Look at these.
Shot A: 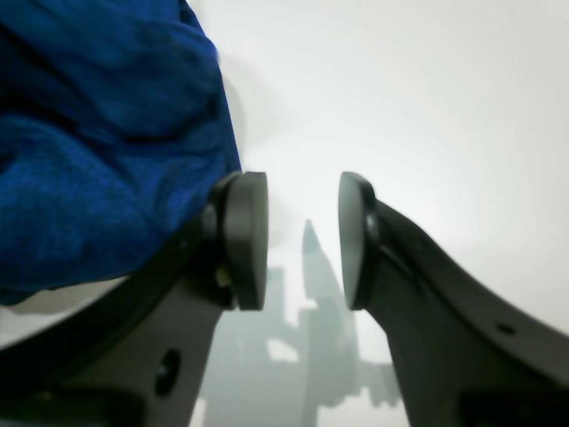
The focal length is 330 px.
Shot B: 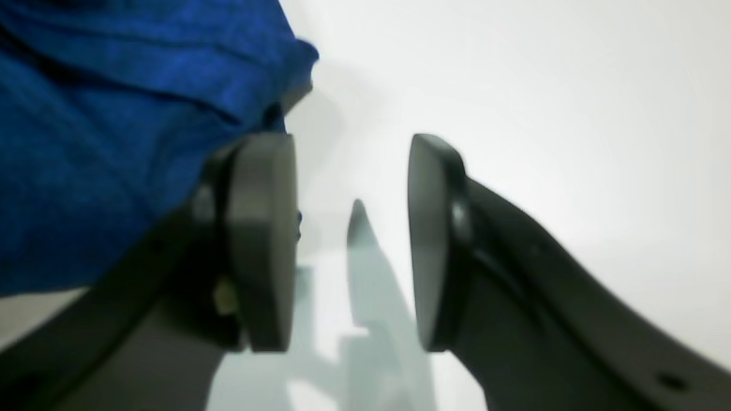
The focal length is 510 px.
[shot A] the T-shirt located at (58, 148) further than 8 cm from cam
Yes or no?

Yes.

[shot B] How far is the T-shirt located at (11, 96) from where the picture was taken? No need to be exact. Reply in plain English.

The range from the camera to the T-shirt located at (11, 96) is 14 cm.

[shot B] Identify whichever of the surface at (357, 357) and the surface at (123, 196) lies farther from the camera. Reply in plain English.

Of the two, the surface at (357, 357) and the surface at (123, 196), the farther is the surface at (357, 357).

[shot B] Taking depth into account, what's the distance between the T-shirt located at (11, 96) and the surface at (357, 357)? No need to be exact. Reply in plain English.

The T-shirt located at (11, 96) and the surface at (357, 357) sit about 13 cm from each other.

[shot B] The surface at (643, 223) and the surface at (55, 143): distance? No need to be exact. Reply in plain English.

The surface at (643, 223) and the surface at (55, 143) are 19 cm apart.

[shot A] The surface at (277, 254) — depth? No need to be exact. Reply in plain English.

The distance from the camera to the surface at (277, 254) is 19 cm.

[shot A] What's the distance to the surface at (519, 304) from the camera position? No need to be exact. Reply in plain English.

The distance between the camera and the surface at (519, 304) comes out to 16 cm.

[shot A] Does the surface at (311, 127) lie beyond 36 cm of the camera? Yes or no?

No.

